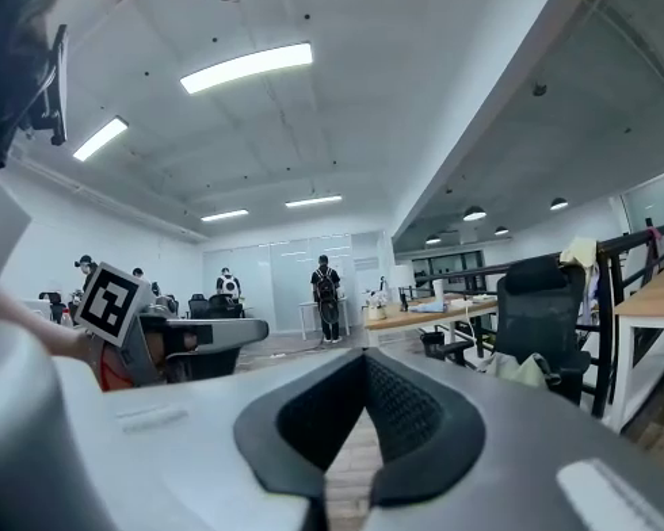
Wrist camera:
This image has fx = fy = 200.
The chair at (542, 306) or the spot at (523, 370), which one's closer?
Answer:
the spot at (523, 370)
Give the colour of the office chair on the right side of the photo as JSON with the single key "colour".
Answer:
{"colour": "black"}
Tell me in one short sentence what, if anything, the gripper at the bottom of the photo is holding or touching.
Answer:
The gripper isn't holding any visible object.
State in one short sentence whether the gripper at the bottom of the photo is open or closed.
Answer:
The gripper's jaws look slightly open at the near end, with their far tips meeting.
